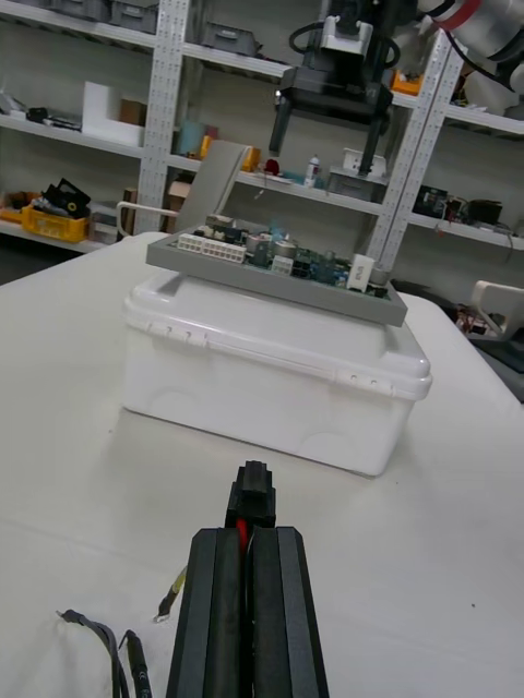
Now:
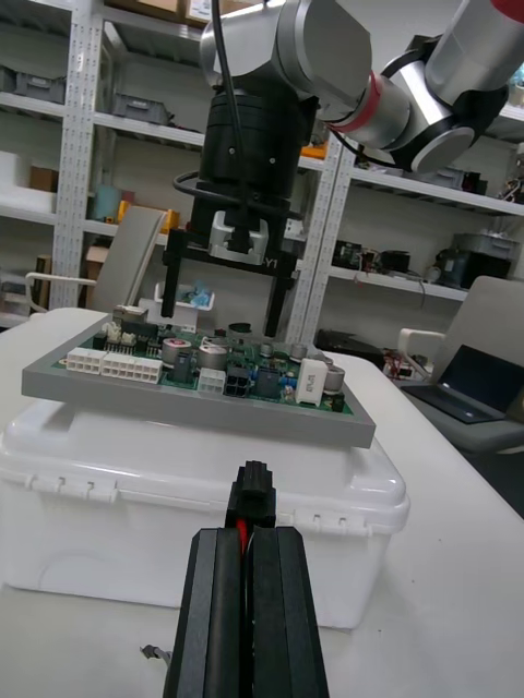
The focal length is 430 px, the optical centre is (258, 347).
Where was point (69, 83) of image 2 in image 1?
[161, 11]
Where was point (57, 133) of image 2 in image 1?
[147, 65]
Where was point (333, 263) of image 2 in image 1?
[414, 210]
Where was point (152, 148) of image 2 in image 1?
[238, 82]
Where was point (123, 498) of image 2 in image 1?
[211, 348]
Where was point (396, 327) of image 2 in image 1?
[474, 280]
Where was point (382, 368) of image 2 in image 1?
[454, 323]
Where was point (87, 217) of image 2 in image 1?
[172, 152]
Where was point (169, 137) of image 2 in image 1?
[256, 70]
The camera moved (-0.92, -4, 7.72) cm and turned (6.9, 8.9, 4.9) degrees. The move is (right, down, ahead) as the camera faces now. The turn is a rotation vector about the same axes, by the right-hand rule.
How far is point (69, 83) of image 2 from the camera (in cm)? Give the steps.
In image 1: (161, 11)
Lens distortion: too large to triangulate
Depth ~ 225.0 cm
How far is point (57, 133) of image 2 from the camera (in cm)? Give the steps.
In image 1: (147, 65)
Lens distortion: small
With the camera's turn undone = (147, 65) rotated by (-6.9, -8.9, -4.9) degrees = (61, 134)
Shift in x = 61 - 57 = 4 px, too small to triangulate
Depth ~ 265.5 cm
